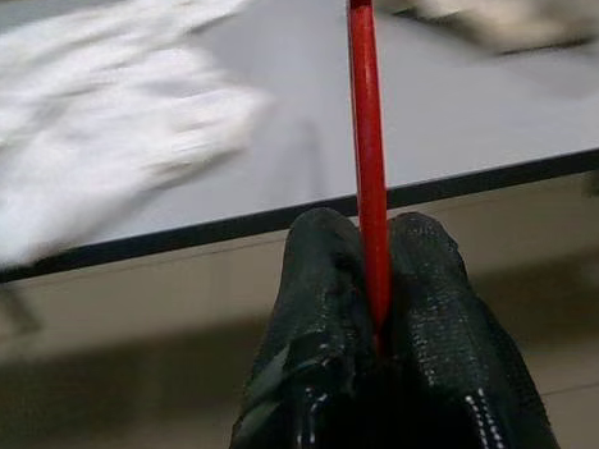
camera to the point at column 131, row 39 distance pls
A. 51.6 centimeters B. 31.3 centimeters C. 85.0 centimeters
A.
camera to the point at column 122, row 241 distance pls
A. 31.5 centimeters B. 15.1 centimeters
A.
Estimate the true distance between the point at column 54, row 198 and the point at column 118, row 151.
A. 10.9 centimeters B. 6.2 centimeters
B.
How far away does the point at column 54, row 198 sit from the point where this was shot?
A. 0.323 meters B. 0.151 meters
A.
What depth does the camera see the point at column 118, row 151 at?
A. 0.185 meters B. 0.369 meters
B.
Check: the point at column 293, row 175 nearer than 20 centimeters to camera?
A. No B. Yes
A.
